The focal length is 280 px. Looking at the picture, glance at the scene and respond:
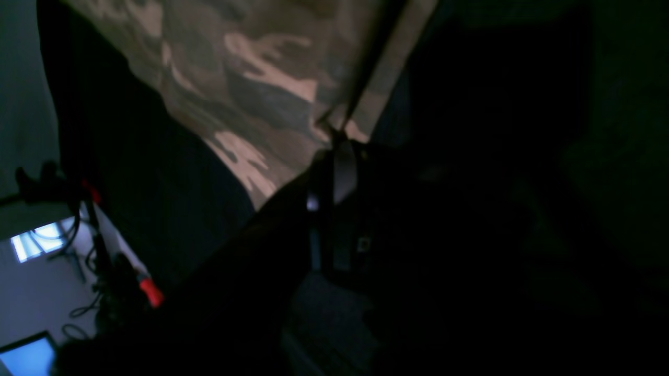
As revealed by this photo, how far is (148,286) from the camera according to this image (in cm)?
41.4

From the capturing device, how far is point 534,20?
55mm

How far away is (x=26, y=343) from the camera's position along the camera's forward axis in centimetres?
63.3

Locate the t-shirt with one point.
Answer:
(251,83)

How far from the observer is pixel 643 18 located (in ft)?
0.15

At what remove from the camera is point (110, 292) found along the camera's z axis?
1.633 feet

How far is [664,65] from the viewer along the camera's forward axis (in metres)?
0.05
